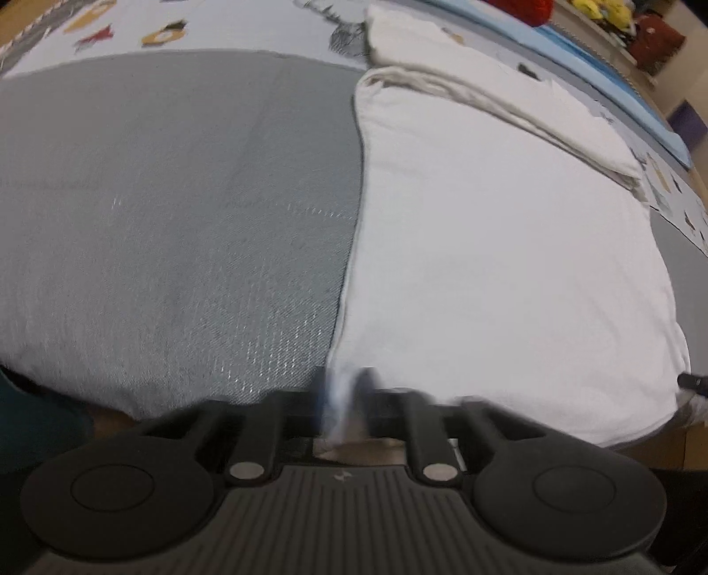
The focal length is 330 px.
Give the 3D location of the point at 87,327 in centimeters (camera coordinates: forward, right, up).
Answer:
(15.2, -15.5, -1.9)

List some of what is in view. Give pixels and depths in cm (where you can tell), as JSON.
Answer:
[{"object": "grey blanket", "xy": [176, 212], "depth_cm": 19.0}, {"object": "white cloth", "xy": [486, 247], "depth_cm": 22.9}, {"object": "picture sheet", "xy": [212, 22]}, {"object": "thick band", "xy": [495, 102]}]

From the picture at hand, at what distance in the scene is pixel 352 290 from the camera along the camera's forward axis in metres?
0.194

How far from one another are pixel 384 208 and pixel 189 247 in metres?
0.132

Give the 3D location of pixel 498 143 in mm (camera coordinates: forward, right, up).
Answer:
(288, 158, 157)

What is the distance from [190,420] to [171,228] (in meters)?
0.148

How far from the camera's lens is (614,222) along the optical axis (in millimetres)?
295

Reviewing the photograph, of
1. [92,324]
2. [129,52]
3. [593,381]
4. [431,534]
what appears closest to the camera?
[431,534]

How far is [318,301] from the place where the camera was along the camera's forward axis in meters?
0.188

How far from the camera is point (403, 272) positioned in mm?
205

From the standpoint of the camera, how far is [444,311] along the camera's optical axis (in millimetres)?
201

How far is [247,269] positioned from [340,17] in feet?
1.353

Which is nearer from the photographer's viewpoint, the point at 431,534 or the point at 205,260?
the point at 431,534

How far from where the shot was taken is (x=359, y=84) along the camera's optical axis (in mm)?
276

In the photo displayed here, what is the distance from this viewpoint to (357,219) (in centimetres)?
21.5

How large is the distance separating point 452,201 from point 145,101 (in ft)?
0.938

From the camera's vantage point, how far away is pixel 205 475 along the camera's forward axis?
0.056 meters

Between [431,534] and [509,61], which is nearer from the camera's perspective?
[431,534]
